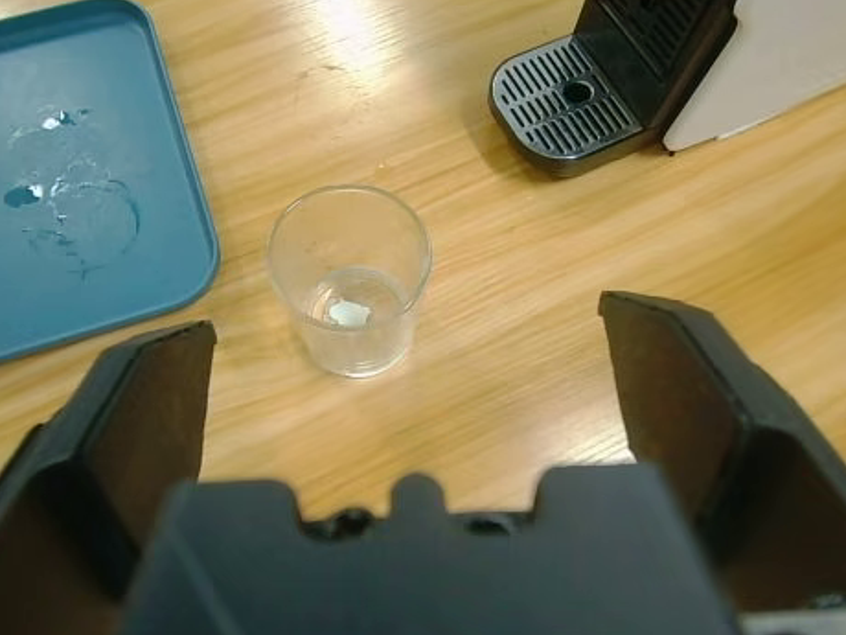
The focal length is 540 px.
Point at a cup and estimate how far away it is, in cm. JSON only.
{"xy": [348, 280], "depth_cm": 31.8}
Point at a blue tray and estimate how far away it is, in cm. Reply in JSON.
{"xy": [39, 194], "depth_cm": 32.9}
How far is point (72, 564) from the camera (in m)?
0.08
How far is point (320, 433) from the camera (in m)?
0.30
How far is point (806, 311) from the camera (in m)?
0.33
